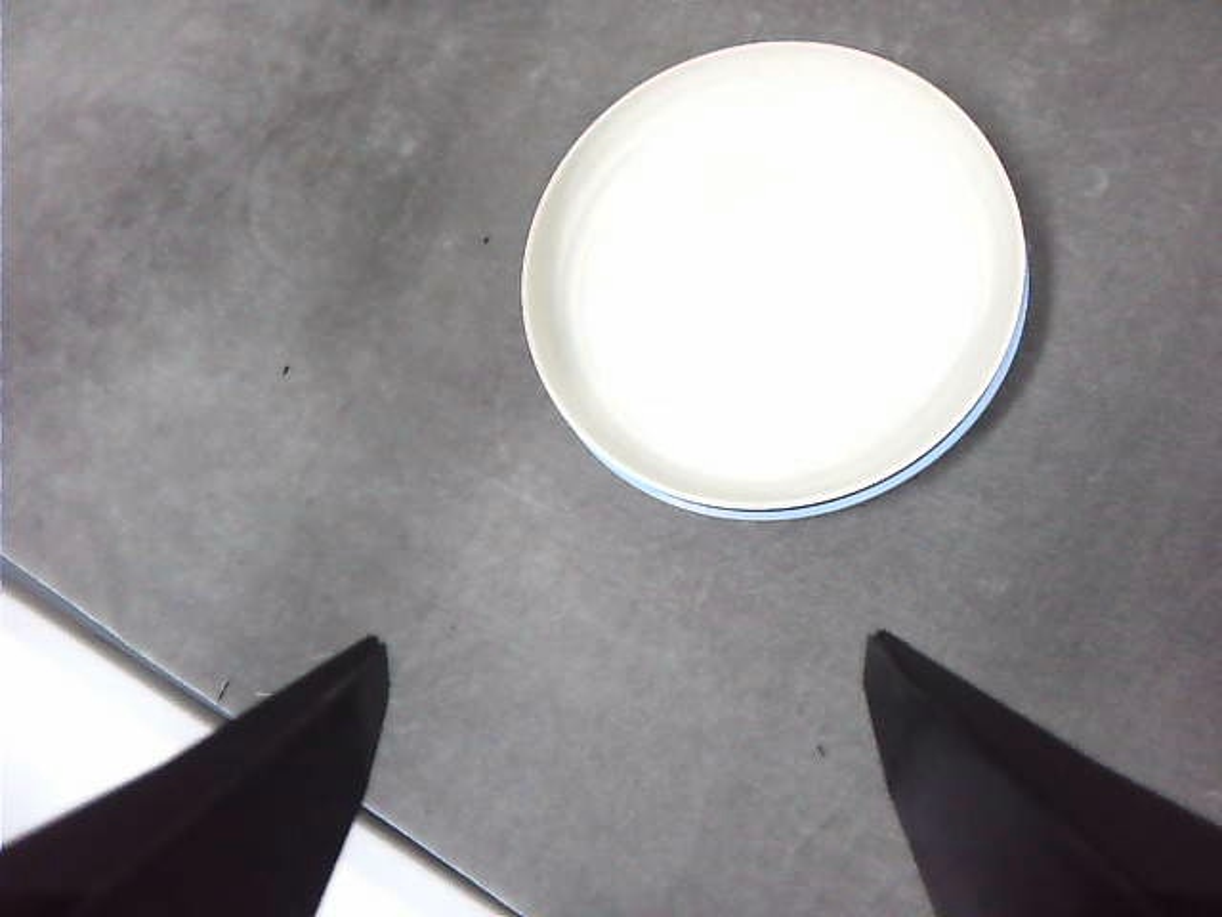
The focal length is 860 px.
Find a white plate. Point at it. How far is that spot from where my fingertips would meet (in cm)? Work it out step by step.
Where the fingertips would meet: pixel (633, 662), depth ≈ 12.3 cm
White plate: pixel (774, 268), depth ≈ 38.6 cm
Ahead = object depth − fingertip depth = 38.6 − 12.3 = 26.3 cm
Right of the fingertips ≈ 6.5 cm
Down from the fingertips ≈ -11.4 cm
Straight-line distance = √(ahead² + right² + down²) = √(26.3² + 6.5² + (-11.4)²) = 29.4 cm
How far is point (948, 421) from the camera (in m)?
0.330
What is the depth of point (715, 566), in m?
0.357
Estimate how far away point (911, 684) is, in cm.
10.4
